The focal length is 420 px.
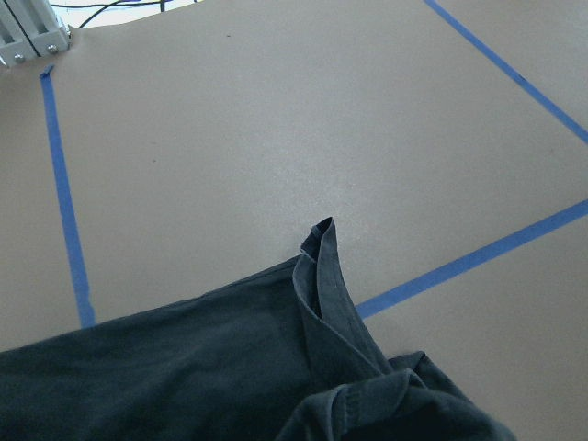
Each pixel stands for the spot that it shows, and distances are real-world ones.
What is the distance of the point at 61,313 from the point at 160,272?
0.221 ft

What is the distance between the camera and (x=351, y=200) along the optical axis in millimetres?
318

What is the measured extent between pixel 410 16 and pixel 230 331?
0.374 metres

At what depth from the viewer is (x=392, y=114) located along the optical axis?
36.8 cm

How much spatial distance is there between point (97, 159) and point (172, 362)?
195 millimetres

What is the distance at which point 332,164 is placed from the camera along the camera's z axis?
13.35 inches

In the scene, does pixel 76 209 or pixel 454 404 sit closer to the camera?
pixel 454 404

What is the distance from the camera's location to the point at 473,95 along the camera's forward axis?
1.232 ft

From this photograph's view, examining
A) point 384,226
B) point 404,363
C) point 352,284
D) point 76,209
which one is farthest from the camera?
point 76,209

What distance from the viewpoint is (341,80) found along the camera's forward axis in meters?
0.396

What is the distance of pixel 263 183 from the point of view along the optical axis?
0.332m

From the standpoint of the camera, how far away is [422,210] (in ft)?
1.016

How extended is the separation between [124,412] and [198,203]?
0.149 m

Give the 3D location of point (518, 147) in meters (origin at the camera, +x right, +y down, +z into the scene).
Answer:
(0.178, -0.057, 0.339)

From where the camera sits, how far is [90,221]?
31.9 centimetres

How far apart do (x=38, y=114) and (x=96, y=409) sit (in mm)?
283

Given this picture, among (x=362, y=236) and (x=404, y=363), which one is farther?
(x=362, y=236)

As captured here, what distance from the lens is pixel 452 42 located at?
41.9 centimetres

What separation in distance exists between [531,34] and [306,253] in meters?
0.333

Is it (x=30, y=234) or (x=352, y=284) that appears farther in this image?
(x=30, y=234)

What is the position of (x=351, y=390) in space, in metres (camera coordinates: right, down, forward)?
(0.029, 0.090, 0.223)

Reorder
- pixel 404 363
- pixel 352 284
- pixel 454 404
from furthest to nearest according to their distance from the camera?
pixel 352 284 → pixel 404 363 → pixel 454 404

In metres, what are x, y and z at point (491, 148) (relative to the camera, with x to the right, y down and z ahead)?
(0.157, -0.057, 0.340)
